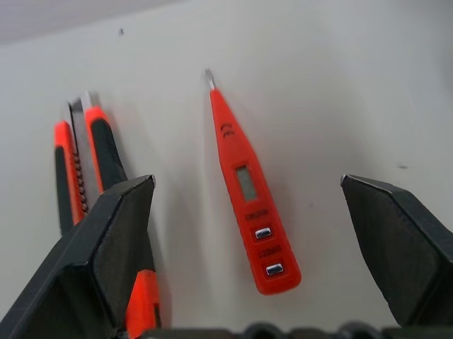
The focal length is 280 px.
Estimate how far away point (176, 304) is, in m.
0.117
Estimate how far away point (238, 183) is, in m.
0.124
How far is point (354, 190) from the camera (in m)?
0.094
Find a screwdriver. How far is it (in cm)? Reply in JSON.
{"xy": [274, 266], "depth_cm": 10.7}
